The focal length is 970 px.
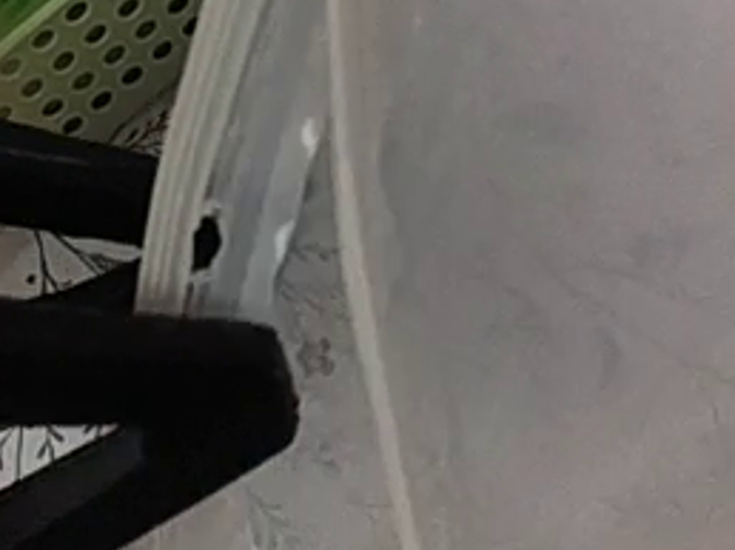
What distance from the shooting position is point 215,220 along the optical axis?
11.9cm

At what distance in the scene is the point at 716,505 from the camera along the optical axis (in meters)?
0.28

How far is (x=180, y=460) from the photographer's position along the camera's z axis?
0.337ft

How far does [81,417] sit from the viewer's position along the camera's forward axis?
0.307 feet

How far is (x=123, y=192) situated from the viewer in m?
0.12

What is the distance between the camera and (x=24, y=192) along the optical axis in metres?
0.11

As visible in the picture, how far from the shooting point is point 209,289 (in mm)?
122

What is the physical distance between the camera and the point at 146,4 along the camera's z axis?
33.1cm
